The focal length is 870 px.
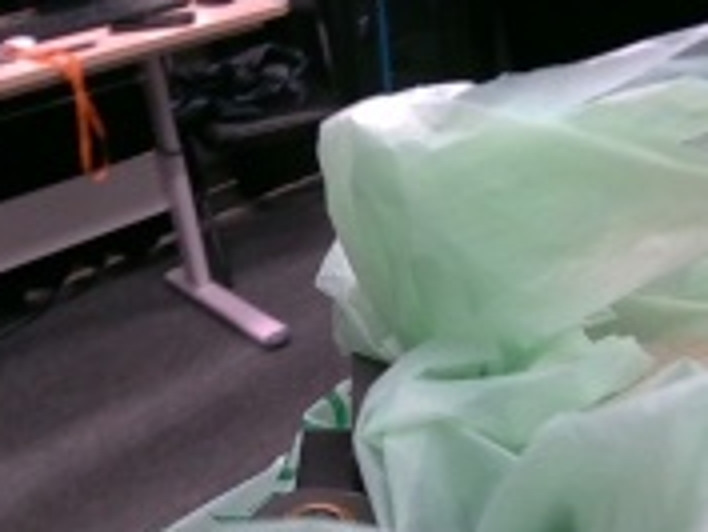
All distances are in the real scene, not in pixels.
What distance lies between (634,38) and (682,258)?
4.812ft

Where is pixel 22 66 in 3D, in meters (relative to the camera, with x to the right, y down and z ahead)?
(-0.561, -0.335, 1.514)

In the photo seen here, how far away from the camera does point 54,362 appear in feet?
6.810

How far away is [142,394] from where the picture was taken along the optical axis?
1.915m

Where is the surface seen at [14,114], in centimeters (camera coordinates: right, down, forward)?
(-73.8, -32.7, 193.9)

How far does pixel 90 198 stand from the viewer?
2.087m

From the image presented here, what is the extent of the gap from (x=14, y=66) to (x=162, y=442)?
2.477ft

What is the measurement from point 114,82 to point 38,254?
17.12 inches

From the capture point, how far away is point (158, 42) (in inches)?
62.67

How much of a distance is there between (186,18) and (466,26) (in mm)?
523

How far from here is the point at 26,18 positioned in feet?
6.204

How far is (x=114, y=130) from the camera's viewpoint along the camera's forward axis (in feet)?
6.914

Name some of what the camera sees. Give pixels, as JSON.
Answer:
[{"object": "bag", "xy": [646, 526]}]

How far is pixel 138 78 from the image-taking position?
6.826 ft

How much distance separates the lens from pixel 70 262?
7.910 ft
